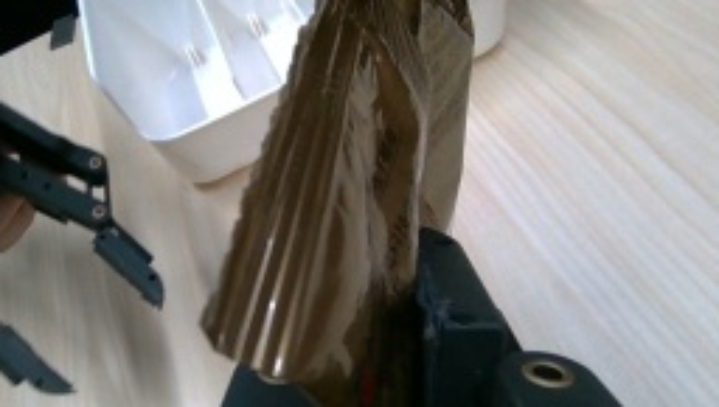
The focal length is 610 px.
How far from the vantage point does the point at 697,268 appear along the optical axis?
264 millimetres

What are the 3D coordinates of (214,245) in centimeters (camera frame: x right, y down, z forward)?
(-8.1, 2.4, 33.6)

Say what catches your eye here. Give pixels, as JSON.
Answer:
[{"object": "crinkled bag", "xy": [355, 172]}]

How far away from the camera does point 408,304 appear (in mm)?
86

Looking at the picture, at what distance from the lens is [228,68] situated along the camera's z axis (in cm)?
38.3

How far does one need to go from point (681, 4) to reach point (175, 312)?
1.091ft

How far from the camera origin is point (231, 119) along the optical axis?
0.325 m

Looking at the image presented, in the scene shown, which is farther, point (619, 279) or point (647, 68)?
point (647, 68)

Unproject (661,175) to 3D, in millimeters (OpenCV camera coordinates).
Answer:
(141, -13, 297)

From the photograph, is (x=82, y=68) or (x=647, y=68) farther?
(x=82, y=68)

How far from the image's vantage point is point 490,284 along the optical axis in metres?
0.282

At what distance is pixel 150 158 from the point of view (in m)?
0.395

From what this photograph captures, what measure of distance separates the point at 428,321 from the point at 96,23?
13.61 inches

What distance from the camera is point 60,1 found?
107.9cm

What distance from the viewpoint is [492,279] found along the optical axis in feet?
0.929

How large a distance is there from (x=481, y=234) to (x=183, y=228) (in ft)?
0.554

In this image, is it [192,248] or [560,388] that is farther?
[192,248]

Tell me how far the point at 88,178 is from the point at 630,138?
0.260 meters
